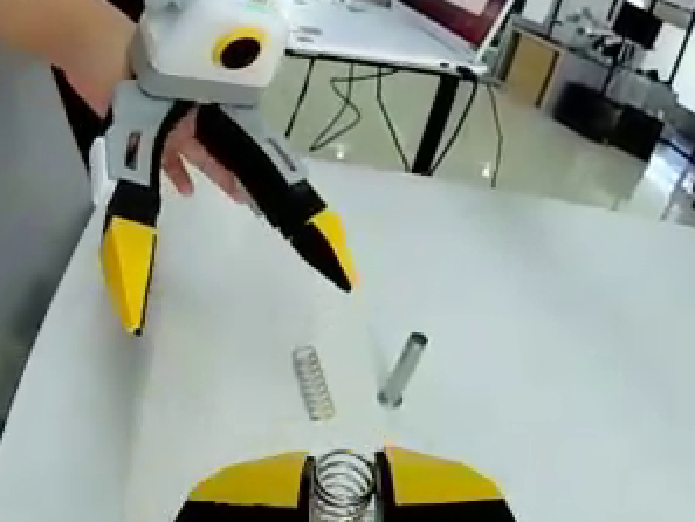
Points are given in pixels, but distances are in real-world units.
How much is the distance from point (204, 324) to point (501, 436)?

21.7 centimetres

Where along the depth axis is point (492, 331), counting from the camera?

40.2 centimetres

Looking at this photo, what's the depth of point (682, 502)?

27.9 centimetres

